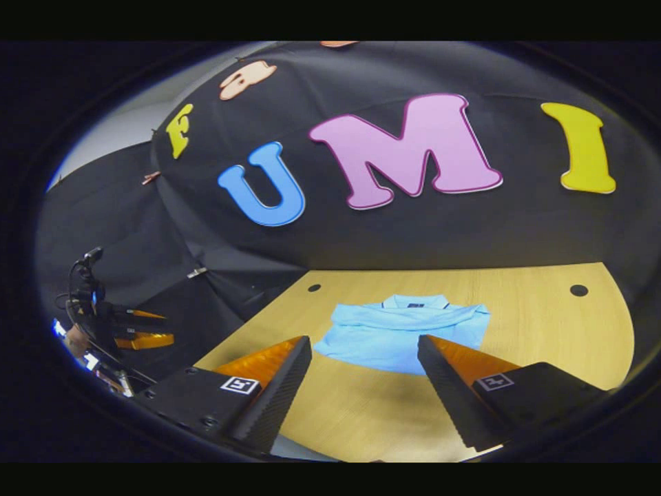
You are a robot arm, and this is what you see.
[INFO] additional distance the spot at pixel x=342, y=236 beyond the spot at pixel x=377, y=96: 0.34 m
[INFO] the spot at pixel x=493, y=152 ↔ the table at x=539, y=324 distance: 0.43 m
[INFO] the table at x=539, y=324 depth estimate: 0.29 m
[INFO] the spot at pixel x=414, y=90 camera distance: 0.28 m
[INFO] the spot at pixel x=518, y=302 vs the spot at pixel x=529, y=323 farther: The spot at pixel x=518, y=302
